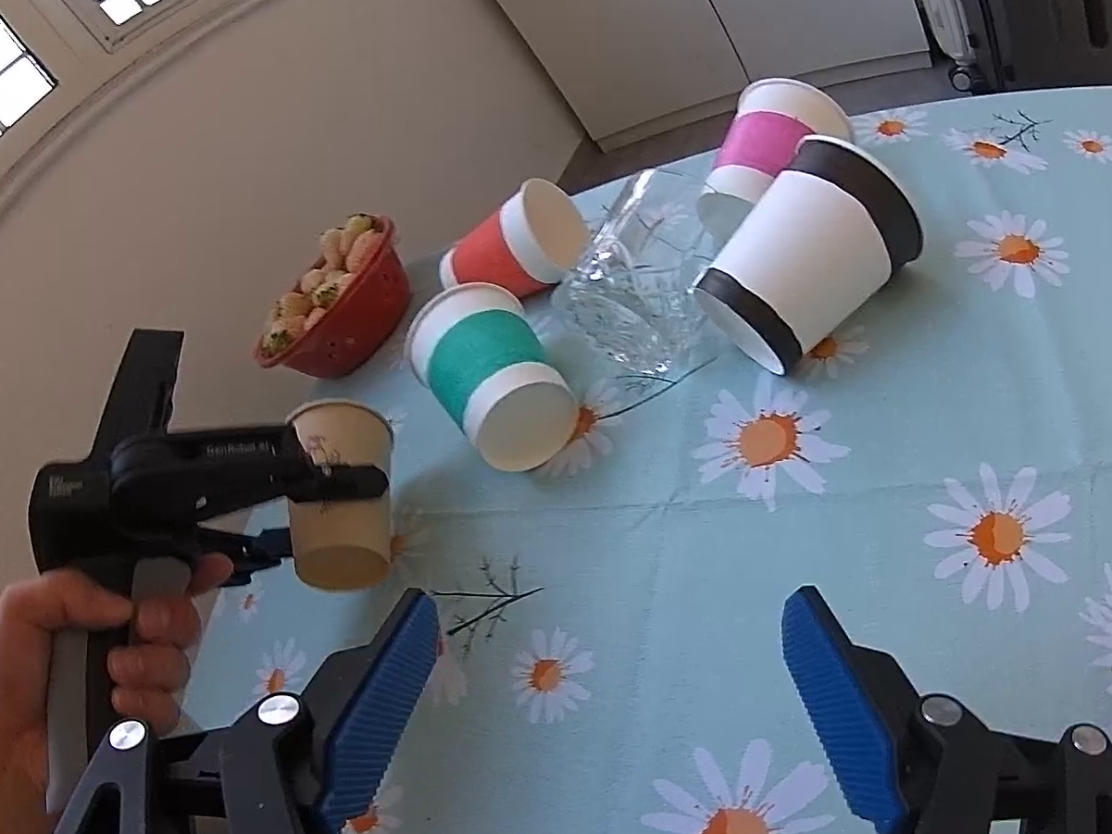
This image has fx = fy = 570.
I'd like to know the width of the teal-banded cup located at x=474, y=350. 5.7 cm
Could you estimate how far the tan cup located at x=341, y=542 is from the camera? 24.7 cm
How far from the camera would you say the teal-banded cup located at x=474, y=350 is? 27.0 cm
